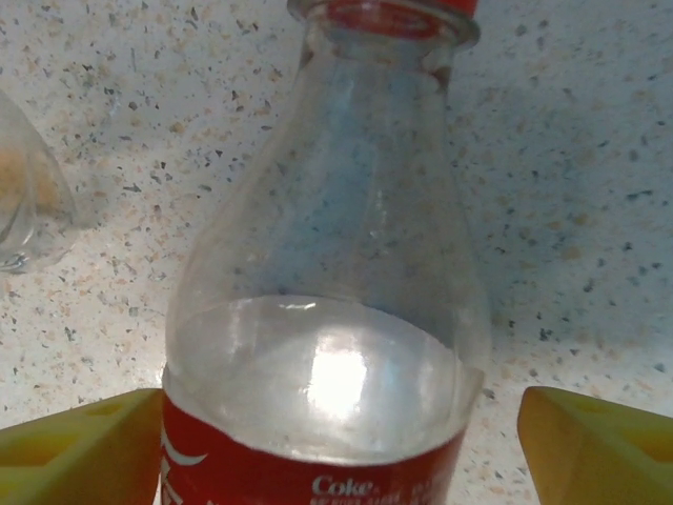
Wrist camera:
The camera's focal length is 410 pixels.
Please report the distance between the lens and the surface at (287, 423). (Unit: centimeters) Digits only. 6.3
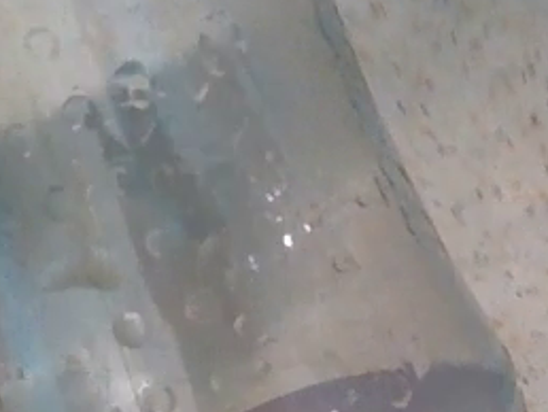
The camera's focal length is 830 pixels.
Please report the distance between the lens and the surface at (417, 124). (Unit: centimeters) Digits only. 23.9
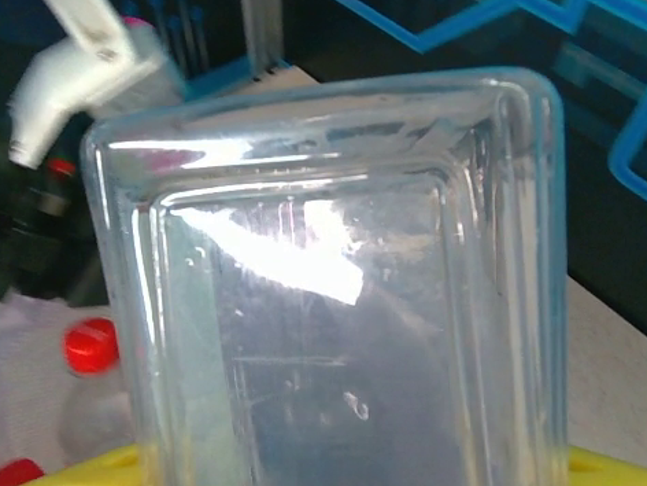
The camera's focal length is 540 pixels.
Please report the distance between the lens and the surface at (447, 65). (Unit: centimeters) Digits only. 61.3
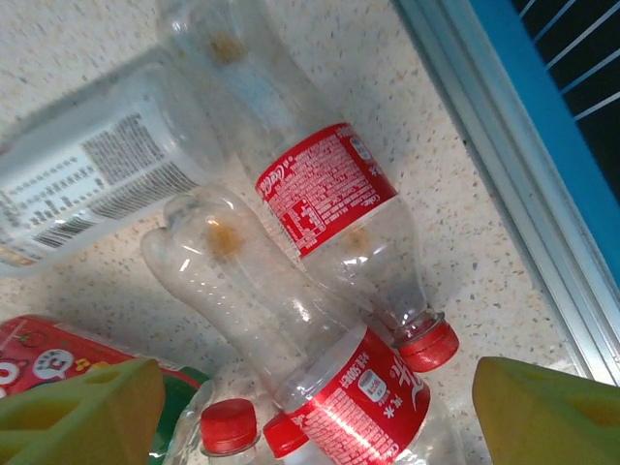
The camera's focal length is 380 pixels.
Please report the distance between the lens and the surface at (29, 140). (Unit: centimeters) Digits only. 18.9
